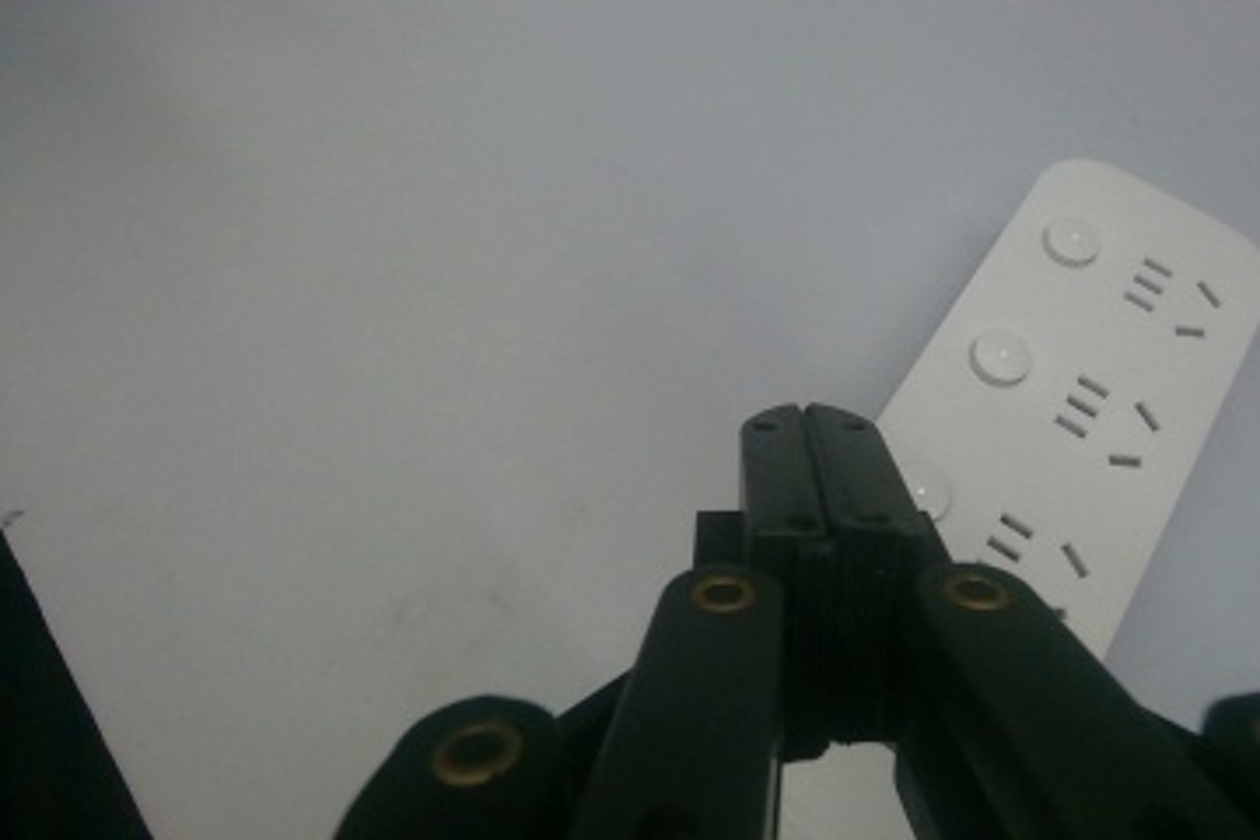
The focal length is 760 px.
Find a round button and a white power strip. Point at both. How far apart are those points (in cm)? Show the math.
Round button: at (1072, 243), depth ≈ 19.8 cm
White power strip: at (1048, 418), depth ≈ 17.9 cm
Gap in the image plane ≈ 4.8 cm
Depth gap = 19.8 - 17.9 = 1.9 cm
Straight-line distance = √(gap in the image plane² + depth gap²) = √(4.8² + 1.9²) = 5.2 cm
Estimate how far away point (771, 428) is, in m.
0.108
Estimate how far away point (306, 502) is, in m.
0.197
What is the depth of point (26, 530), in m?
0.191
